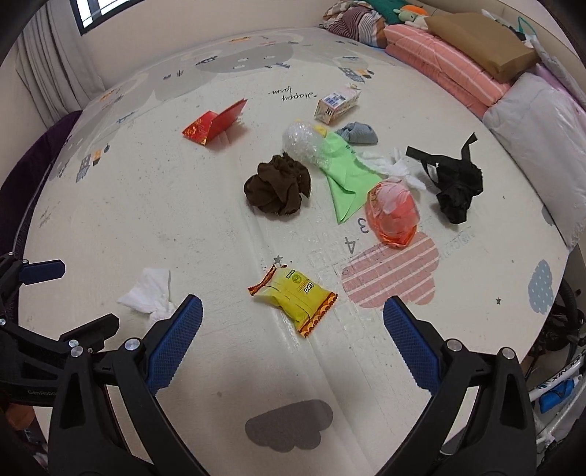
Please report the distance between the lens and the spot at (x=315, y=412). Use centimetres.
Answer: 19.7 cm
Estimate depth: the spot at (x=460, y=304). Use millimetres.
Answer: 247 mm
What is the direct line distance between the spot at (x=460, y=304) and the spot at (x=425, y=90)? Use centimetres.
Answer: 66.2 cm
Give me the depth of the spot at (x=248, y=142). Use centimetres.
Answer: 38.6 cm
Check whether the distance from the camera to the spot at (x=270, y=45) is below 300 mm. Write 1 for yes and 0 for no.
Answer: 0
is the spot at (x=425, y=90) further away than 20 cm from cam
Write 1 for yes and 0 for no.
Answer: 1
